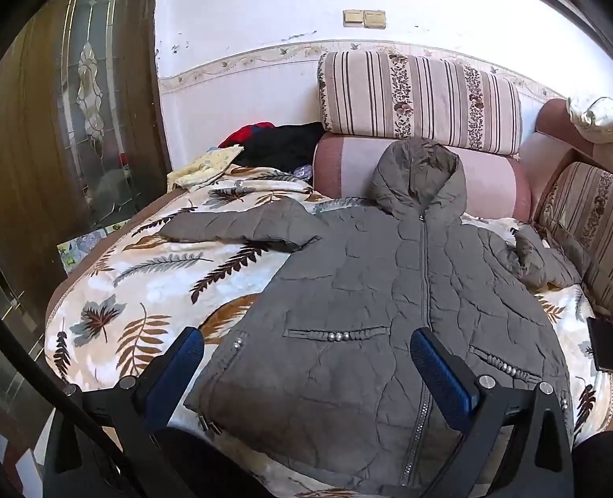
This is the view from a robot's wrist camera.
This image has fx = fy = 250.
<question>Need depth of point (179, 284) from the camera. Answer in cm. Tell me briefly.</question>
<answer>Point (179, 284) has a depth from the camera of 42.9 cm.</answer>
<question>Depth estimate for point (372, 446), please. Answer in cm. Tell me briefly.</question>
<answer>The camera sees point (372, 446) at a depth of 17.8 cm.</answer>
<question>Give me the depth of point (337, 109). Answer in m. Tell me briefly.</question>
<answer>Point (337, 109) lies at roughly 0.708 m from the camera.</answer>
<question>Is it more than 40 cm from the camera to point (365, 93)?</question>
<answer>yep</answer>
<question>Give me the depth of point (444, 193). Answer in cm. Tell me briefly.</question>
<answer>Along the camera's viewing axis, point (444, 193) is 57.3 cm out.</answer>
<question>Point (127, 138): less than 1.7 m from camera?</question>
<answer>yep</answer>
